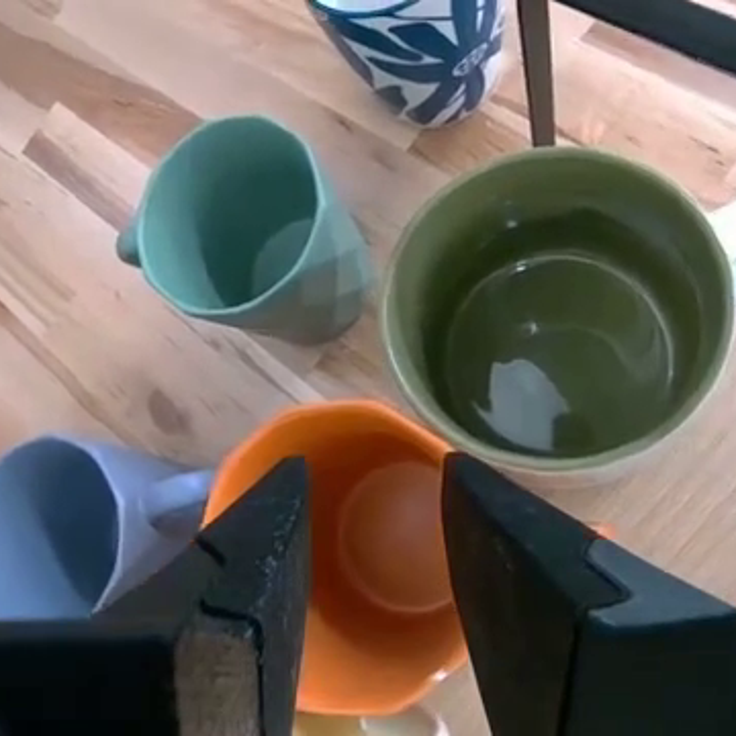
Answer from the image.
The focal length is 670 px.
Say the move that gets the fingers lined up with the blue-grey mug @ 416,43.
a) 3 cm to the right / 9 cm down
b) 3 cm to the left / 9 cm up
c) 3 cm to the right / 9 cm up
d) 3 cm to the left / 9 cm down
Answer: c
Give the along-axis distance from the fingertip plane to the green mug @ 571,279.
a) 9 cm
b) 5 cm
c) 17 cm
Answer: c
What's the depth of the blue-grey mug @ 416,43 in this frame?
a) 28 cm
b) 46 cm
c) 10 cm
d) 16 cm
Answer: a
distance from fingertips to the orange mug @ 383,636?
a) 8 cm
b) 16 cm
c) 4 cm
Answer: b
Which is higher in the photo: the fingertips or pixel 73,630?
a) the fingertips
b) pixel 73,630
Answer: a
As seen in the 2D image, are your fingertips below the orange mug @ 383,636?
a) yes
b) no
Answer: b
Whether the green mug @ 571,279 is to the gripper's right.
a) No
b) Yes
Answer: b
